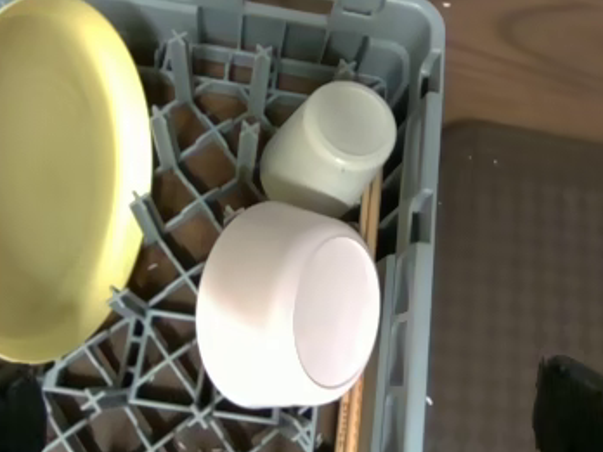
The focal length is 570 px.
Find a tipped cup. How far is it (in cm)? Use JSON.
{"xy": [288, 303], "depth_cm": 27.1}
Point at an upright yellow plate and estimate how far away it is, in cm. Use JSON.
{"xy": [30, 175], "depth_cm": 29.2}
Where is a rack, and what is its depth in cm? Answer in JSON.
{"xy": [420, 70], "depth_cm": 36.3}
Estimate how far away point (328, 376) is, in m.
0.291
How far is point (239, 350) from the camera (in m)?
0.278
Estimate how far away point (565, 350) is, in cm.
39.9
